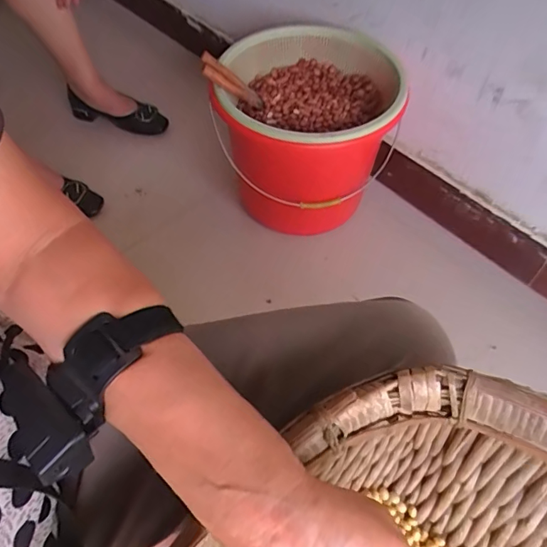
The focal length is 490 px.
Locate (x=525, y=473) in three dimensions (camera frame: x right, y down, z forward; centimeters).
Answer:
(17.0, 13.5, 32.8)

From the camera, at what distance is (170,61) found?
1.343 m

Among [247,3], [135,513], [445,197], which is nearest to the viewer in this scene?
[135,513]

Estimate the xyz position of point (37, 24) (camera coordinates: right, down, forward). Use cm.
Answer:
(-50.1, -53.0, 104.0)

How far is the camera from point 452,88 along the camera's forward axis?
0.888 metres

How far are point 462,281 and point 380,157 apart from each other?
31.7 cm

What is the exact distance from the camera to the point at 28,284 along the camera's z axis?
0.954 feet

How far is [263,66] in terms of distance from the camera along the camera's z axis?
96.7cm

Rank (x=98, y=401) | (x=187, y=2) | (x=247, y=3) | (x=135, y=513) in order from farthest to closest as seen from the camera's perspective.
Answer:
1. (x=187, y=2)
2. (x=247, y=3)
3. (x=135, y=513)
4. (x=98, y=401)

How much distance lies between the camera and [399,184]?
1.050 m

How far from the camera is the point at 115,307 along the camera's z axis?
28.7 centimetres

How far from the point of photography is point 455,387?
310 millimetres

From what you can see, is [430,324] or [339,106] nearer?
[430,324]

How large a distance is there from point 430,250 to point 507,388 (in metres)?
0.791

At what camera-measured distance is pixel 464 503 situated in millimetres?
358

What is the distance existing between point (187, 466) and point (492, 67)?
28.36 inches

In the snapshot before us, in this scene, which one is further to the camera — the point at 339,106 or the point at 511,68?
the point at 339,106

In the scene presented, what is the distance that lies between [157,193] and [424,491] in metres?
1.163

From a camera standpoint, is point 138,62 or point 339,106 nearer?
point 339,106

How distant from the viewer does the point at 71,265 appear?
0.289 metres

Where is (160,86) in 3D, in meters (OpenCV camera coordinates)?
(-0.309, -0.513, 1.344)

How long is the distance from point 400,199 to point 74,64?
2.586 feet

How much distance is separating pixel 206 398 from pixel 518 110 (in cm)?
75.5
